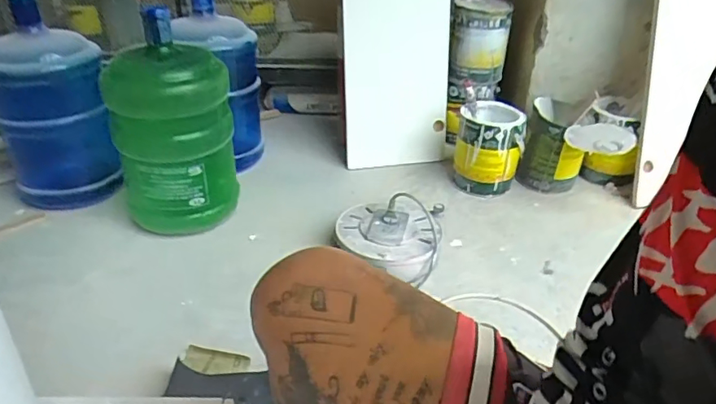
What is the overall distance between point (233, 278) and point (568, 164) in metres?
0.86

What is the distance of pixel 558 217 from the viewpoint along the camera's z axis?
4.310 feet

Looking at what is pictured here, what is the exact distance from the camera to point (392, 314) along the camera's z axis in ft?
1.44

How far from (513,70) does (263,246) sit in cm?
81.1

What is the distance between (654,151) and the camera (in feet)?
4.31

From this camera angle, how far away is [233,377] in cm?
89.1

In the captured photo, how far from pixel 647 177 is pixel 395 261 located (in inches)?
27.82

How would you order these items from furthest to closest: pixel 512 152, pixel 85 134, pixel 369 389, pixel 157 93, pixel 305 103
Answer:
pixel 305 103 → pixel 512 152 → pixel 85 134 → pixel 157 93 → pixel 369 389

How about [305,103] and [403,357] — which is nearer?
[403,357]

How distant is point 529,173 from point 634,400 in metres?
1.15

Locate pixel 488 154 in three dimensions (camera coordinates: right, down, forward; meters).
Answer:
(0.322, -0.117, 1.319)

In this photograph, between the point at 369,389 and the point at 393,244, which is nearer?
the point at 369,389

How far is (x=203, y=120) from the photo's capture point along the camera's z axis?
109.6 cm

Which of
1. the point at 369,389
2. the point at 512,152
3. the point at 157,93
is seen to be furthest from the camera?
the point at 512,152

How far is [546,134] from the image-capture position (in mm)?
1300

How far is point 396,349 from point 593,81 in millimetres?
1187

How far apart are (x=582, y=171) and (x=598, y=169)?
0.128 ft

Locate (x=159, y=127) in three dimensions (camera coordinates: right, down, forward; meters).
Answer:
(-0.399, -0.150, 1.077)

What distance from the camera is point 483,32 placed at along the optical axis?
1.39m

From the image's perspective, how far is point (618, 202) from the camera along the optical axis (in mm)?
1348

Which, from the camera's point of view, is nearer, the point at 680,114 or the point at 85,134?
the point at 85,134

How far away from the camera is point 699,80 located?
1287 millimetres

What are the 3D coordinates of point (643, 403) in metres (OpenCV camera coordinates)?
(0.163, 0.115, 0.306)
